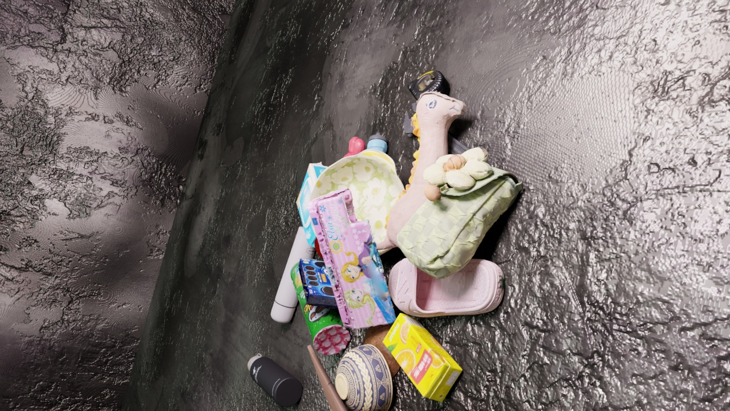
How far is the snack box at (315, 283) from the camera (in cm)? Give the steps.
Opposite edges: (311, 259), (322, 306)
Real span across the line of sight: about 9.4 cm
Apparent span = sqrt((322 - 311)^2 + (306 - 259)^2) = 48 px
Focal length: about 520 px
Depth = focal length * real span / apparent span = 520 * 9.4 / 48 = 101.8 cm
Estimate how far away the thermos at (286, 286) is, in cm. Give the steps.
Opposite edges: (303, 230), (274, 320)
Real span across the line of sight: about 21.9 cm
Apparent span = sqrt((303 - 274)^2 + (320 - 230)^2) = 95 px
Depth = focal length * real span / apparent span = 520 * 21.9 / 95 = 119.9 cm
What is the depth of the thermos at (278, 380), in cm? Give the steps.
Opposite edges: (251, 357), (298, 401)
Real span across the line of sight: about 14.5 cm
Apparent span = sqrt((298 - 251)^2 + (401 - 357)^2) = 64 px
Depth = focal length * real span / apparent span = 520 * 14.5 / 64 = 117.8 cm
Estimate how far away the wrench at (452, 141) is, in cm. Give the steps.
Opposite edges: (412, 104), (468, 150)
Real span across the line of sight: about 12.3 cm
Apparent span = sqrt((468 - 412)^2 + (150 - 104)^2) = 72 px
Depth = focal length * real span / apparent span = 520 * 12.3 / 72 = 88.8 cm
